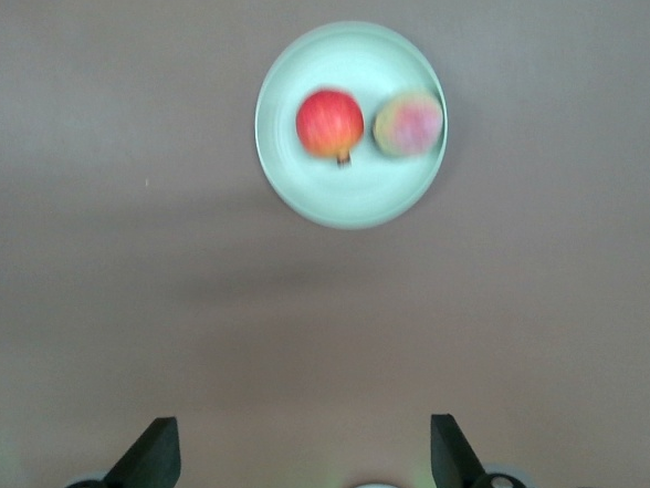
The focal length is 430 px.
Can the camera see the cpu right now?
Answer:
no
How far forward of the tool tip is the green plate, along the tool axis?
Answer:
36.3 centimetres
